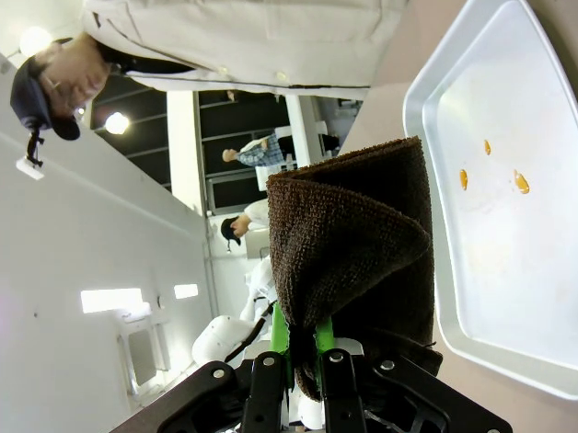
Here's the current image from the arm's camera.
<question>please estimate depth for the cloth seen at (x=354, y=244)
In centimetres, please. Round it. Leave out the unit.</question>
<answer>12</answer>
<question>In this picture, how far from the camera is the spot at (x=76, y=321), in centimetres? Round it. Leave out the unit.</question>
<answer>194</answer>
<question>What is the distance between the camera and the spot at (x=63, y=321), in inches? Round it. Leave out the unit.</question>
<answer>70</answer>
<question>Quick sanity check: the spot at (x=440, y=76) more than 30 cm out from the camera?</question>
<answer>yes</answer>
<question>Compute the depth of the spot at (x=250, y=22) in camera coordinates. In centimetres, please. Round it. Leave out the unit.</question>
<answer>51</answer>
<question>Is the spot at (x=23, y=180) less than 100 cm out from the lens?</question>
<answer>no</answer>
